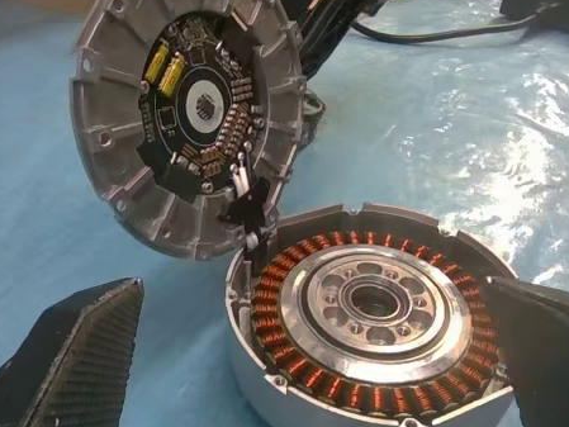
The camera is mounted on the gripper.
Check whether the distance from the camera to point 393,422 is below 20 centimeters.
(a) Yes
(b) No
a
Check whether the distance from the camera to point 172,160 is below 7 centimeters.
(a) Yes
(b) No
b
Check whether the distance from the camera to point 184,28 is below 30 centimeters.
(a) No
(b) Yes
b
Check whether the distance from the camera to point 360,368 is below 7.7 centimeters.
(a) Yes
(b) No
b
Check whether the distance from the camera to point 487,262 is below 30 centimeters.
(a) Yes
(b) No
a
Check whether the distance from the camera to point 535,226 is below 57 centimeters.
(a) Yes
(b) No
a
